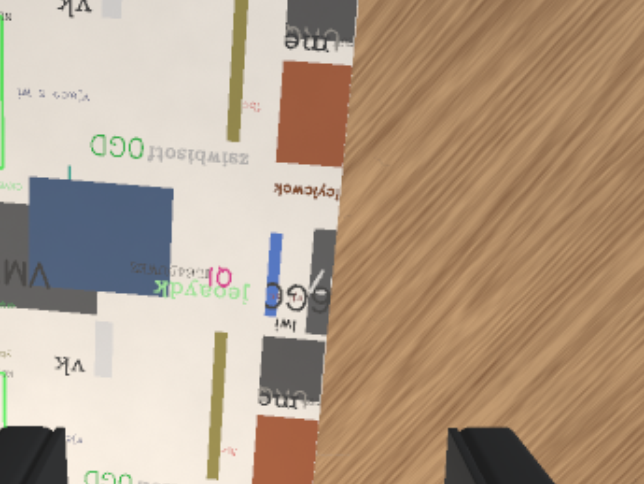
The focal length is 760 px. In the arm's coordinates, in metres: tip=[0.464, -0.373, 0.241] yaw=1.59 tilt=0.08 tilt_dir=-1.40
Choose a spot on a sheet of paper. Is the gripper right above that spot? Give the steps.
Sheet of paper: at (135, 225)
Going straight down, the gripper lands at: (300, 162)
Gap right in the image ≈ -0.083 m
Gap up in the image ≈ -0.034 m
Image right, in the arm's axes = (cos(yaw), sin(yaw)) = (cos(1.59), sin(1.59)) = (-0.019, 1.000)
Image up, in the arm's axes = (-sin(yaw), cos(yaw)) = (-1.000, -0.019)
Move = gap right × image right + gap up × image up = -0.083 × (-0.019, 1.000) + (-0.034) × (-1.000, -0.019) = (0.036, -0.082) m
New position = tip + move = (0.464, -0.373) + (0.036, -0.082) = (0.500, -0.455) m
Length of the move = √(0.036² + (-0.082)²) = 0.090 m
Lined up (within 0.02 m)? 0.090 ≥ 0.02, so no
